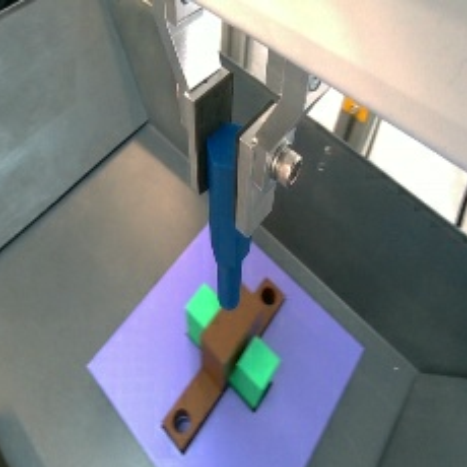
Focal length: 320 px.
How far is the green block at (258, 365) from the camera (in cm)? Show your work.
Real span ~ 5.5 cm
Edges: (241, 395), (269, 348)
Span in the image = sqrt((269 - 241)**2 + (395 - 348)**2) = 55 px
Depth = focal length * real span / span in the image = 320 * 5.5 / 55 = 32.0 cm
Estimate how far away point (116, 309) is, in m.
0.445
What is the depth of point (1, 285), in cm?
45.6
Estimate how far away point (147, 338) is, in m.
0.374
